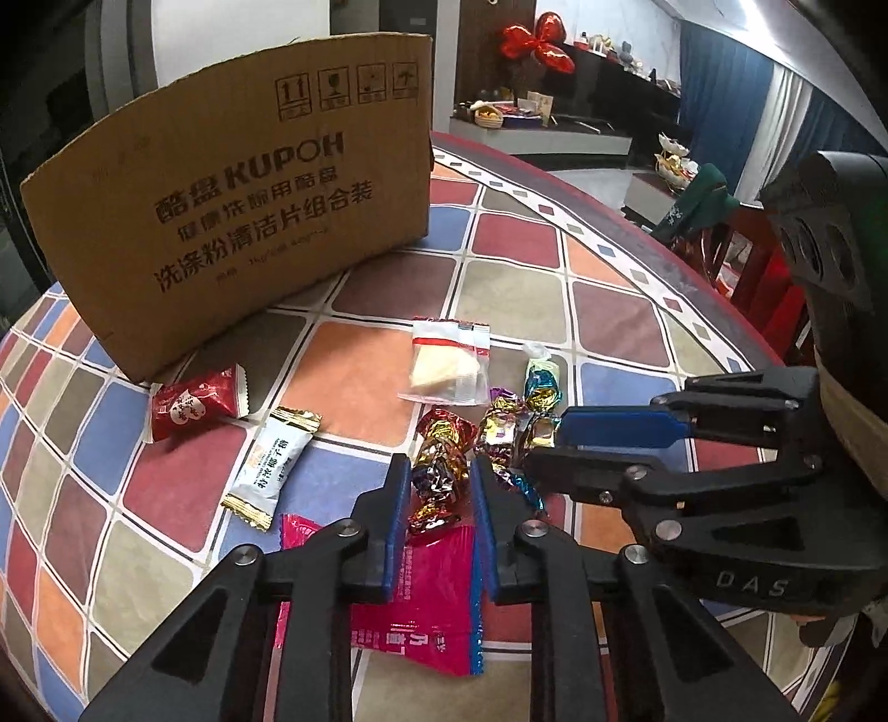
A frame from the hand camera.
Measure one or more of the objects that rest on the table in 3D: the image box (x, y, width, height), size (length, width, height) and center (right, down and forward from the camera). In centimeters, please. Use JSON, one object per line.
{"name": "red snack packet", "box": [144, 365, 104, 78], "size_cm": [6.7, 2.8, 1.9], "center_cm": [-12.9, 2.2, 14.0]}

